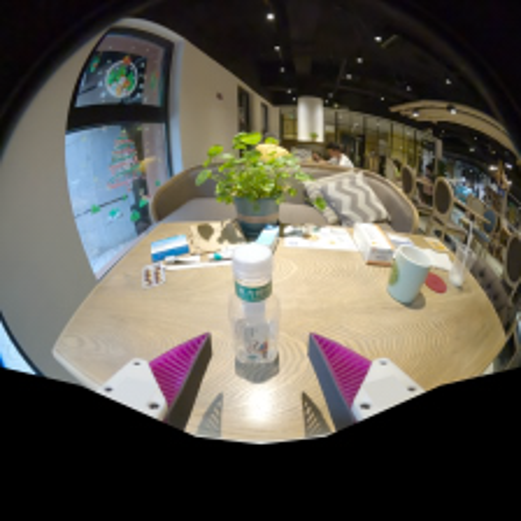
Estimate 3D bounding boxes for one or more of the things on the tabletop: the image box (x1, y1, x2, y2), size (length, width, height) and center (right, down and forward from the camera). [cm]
1. clear plastic bottle: [228, 244, 279, 363]; [5.5, 3.9, 16.1]; [-0.8, 6.7, 22.6] cm

